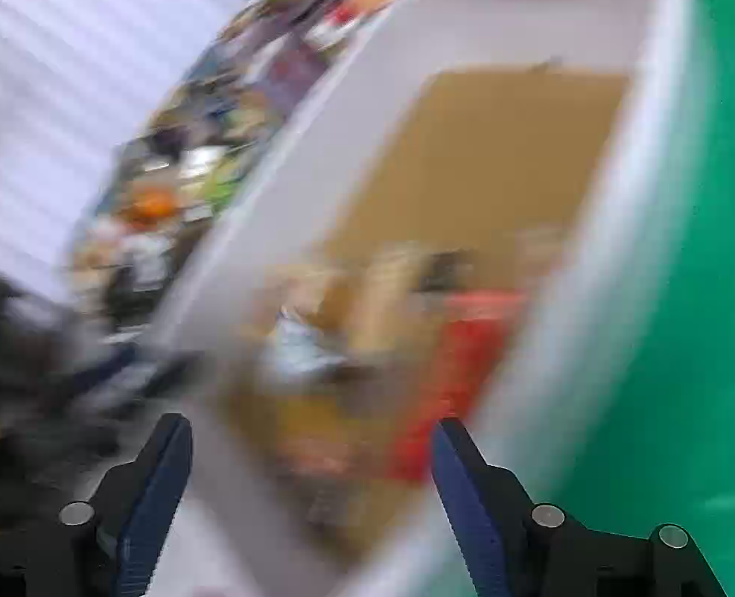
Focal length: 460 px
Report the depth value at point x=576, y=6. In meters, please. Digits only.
0.290
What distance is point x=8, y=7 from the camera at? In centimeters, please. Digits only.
165.8
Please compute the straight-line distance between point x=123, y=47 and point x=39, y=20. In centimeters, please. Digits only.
59.3
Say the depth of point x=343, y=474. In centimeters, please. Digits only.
31.0
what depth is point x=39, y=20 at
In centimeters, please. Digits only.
181.5
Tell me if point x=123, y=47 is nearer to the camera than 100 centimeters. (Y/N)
N
